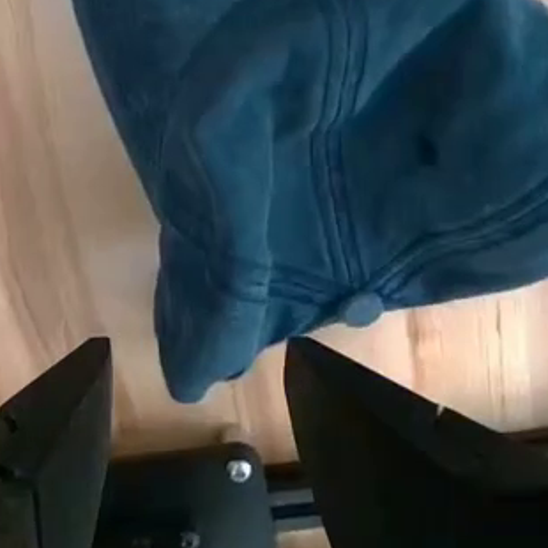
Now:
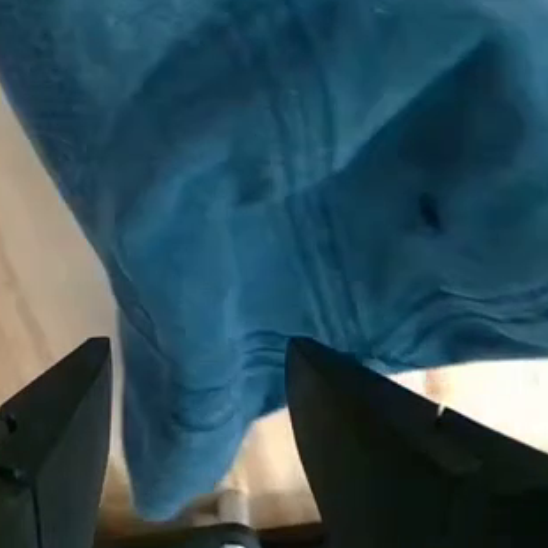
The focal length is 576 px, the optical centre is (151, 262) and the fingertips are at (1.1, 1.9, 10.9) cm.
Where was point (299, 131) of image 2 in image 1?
[341, 57]
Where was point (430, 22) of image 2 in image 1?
out of view
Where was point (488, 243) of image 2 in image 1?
[470, 168]
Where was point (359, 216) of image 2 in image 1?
[365, 160]
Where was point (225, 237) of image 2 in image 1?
[274, 148]
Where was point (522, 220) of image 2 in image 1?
[497, 144]
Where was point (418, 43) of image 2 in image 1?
out of view
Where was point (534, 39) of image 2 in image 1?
out of view
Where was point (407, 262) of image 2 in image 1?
[403, 203]
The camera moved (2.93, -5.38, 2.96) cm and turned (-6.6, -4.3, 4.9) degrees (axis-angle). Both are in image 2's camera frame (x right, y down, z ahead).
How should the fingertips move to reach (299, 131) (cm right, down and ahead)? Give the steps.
In image 1: (341, 57)
Lens distortion: small
With the camera's turn undone = (341, 57) rotated by (6.6, 4.3, -4.9) degrees = (379, -47)
Shift in y = -47 − 131 = -178 px
Pixels from centre = -47 − 262 = -309 px
Depth = (focal length × move down − pixels from centre × move ahead) / shift = (576 × (-5.38) − (-309) × 2.96) / (-178) = (-3098.88 − (-914.64)) / (-178) = -2184.24 / (-178) = 12.3 cm
Right of the camera = (x − centre x) × depth / focal length = (299 − 151) × 12.3 / 576 = 3.2 cm
Down from the camera = (y − centre y) × depth / focal length = (131 − 262) × 12.3 / 576 = -2.8 cm
From the fingertips = (right, down, depth) − fingertips = (3.2, -2.8, 12.3) − (1.1, 1.9, 10.9) = (2.1, -4.7, 1.4) cm
Would the fingertips close on that exact spot? no
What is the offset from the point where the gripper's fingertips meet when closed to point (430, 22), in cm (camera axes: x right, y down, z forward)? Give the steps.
In image 1: out of view, so can't triangulate
Depth ≈ 10.9 cm
Right of the camera = (x − centre x) × depth / focal length = (430 − 151) × 10.9 / 576 = 5.3 cm
Down from the camera = (y − centre y) × depth / focal length = (22 − 262) × 10.9 / 576 = -4.5 cm
From the fingertips = (right, down, depth) − fingertips = (5.3, -4.5, 10.9) − (1.1, 1.9, 10.9) = (4.2, -6.4, 0.0) cm
Would the fingertips close on that exact spot? no
